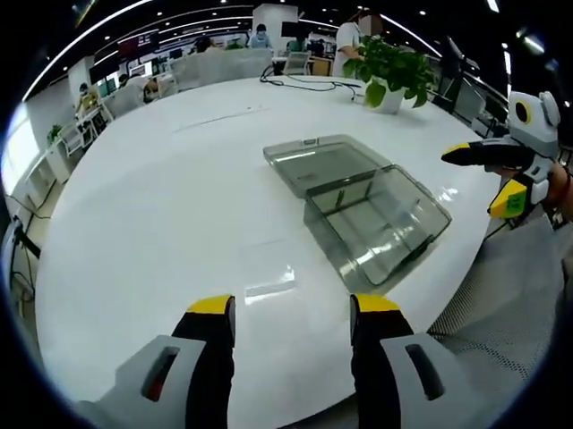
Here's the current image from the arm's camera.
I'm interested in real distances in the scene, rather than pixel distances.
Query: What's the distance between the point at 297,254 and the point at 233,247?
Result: 7.0 centimeters.
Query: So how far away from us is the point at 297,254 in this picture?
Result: 19.4 centimeters.
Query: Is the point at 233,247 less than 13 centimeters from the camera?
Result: No.
